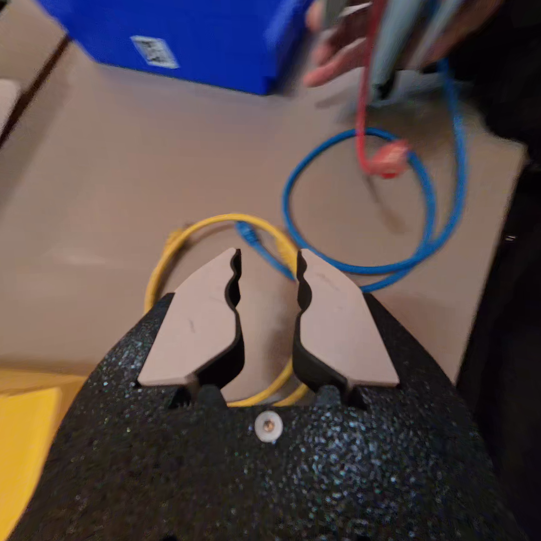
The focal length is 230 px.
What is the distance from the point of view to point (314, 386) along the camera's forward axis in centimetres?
7.3

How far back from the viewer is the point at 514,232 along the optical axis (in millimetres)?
229

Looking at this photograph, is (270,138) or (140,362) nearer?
(140,362)

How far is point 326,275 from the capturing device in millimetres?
103

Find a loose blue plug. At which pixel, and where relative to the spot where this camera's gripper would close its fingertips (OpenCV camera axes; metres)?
(247, 232), offset (-0.021, -0.025, 0.071)

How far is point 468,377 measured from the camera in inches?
7.59

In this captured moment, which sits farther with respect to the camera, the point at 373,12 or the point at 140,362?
the point at 373,12

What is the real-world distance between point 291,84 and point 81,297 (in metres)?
0.328

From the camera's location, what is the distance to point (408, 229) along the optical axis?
0.675 feet

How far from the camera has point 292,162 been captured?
23.8cm

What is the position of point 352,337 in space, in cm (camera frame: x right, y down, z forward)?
(2.7, 2.2, 7.4)

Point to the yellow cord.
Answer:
[164,263]

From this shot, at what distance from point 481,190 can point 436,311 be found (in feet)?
0.387

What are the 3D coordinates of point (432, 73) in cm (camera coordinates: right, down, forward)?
(16.4, -20.0, 23.0)

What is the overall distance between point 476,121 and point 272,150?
0.197 m

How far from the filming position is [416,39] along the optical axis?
18.2 cm

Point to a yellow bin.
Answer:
(26, 439)

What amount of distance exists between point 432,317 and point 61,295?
1.191ft

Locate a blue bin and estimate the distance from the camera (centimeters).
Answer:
[205,38], 21.7 centimeters

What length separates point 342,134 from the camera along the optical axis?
0.754 feet

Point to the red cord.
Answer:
(361, 117)

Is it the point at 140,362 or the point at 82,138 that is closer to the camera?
the point at 140,362

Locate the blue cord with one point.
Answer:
(285,199)
